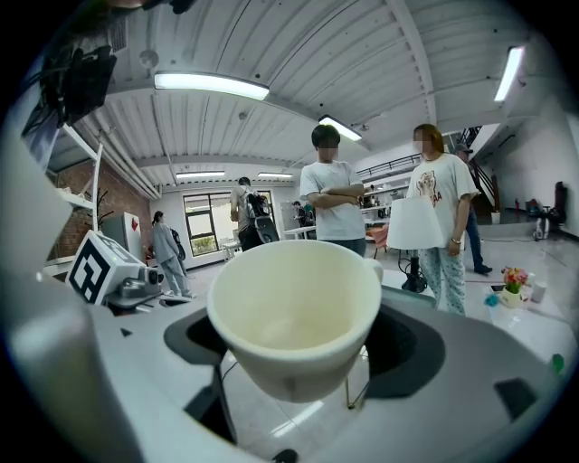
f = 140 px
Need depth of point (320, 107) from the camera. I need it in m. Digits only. 1.9
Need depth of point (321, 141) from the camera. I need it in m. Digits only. 0.8
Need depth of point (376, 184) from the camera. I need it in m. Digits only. 3.6
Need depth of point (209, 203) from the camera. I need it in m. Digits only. 4.3
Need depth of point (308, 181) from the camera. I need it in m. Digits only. 0.9
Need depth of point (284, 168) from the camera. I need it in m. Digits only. 4.0
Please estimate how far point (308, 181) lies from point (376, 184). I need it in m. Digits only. 3.8
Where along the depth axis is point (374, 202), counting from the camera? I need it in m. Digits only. 3.6
